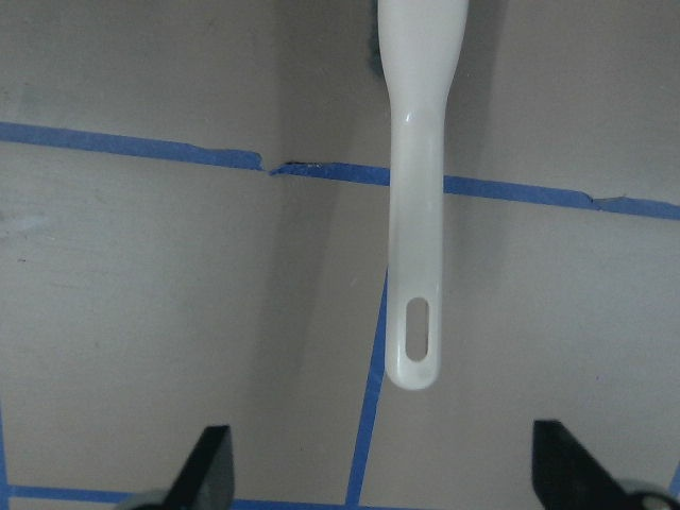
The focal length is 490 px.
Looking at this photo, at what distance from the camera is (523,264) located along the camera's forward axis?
0.30m

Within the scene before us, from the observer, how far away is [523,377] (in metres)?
0.32

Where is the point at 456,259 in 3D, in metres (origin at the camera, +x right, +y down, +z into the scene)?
(0.068, 0.002, 0.294)

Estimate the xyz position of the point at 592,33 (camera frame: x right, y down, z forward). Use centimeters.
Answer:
(13.2, -11.7, 25.8)

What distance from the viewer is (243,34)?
0.25 m

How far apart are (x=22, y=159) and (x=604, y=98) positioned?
0.32 m

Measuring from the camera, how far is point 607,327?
0.32m

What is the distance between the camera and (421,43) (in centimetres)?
19.9

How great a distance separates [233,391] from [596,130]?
0.875 ft

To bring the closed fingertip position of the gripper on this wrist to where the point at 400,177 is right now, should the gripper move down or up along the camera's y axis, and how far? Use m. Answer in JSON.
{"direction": "up", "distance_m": 0.091}

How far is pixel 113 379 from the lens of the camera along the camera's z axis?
0.31 meters

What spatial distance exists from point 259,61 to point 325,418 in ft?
0.73

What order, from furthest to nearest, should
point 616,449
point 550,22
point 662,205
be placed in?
1. point 616,449
2. point 662,205
3. point 550,22

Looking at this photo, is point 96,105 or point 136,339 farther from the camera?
point 136,339

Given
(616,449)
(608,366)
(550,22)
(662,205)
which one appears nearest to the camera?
(550,22)

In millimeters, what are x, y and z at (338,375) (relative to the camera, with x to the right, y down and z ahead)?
(-2, 76, 317)

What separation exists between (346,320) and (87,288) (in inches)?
6.07

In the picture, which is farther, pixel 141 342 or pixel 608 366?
pixel 608 366

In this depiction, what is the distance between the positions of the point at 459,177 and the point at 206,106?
14.3 cm

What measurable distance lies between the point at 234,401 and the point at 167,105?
184mm

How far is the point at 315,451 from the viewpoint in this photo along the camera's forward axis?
33.5 centimetres

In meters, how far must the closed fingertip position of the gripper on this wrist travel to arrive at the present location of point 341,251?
0.14

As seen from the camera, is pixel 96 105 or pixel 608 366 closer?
pixel 96 105

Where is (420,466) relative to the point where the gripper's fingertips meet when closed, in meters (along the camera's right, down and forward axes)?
(0.043, 0.089, 0.184)

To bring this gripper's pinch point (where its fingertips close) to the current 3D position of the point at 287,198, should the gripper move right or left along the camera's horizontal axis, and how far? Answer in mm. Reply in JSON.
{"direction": "left", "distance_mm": 43}

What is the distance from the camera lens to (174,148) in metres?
0.27

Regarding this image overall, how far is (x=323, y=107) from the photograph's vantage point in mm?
263
